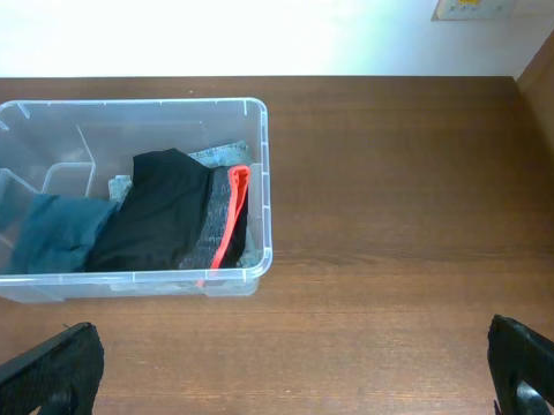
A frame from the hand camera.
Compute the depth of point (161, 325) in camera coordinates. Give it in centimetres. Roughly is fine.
Measured from the camera, point (161, 325) is 52 centimetres away.
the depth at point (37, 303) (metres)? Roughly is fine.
The range from the camera to point (37, 303) is 0.53 metres.
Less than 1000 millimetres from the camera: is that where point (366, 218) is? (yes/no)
yes
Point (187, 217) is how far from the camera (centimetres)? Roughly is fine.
Measured from the camera, point (187, 217) is 51 centimetres away.
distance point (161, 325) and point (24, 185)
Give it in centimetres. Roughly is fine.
Measured in 3D, the distance from point (161, 325) to point (24, 185) is 29 centimetres.
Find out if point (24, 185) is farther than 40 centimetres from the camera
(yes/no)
yes
